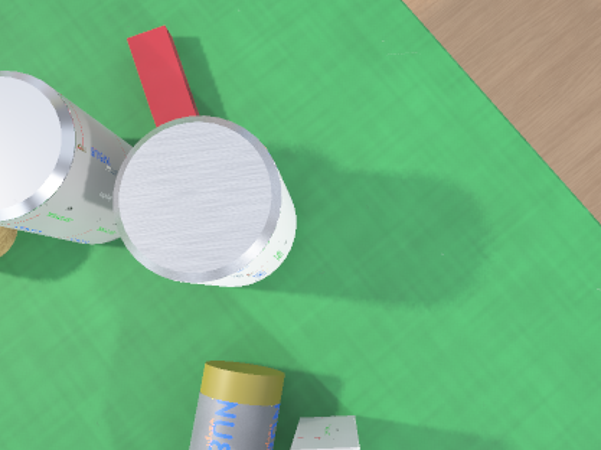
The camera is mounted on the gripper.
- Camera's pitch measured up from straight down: 7°
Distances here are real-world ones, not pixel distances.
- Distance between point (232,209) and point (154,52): 0.156 meters
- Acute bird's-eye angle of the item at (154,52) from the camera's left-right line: 70°
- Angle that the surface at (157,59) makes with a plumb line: 90°
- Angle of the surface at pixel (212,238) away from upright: 90°
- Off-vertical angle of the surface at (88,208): 0°
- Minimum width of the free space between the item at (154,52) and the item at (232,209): 0.017 meters
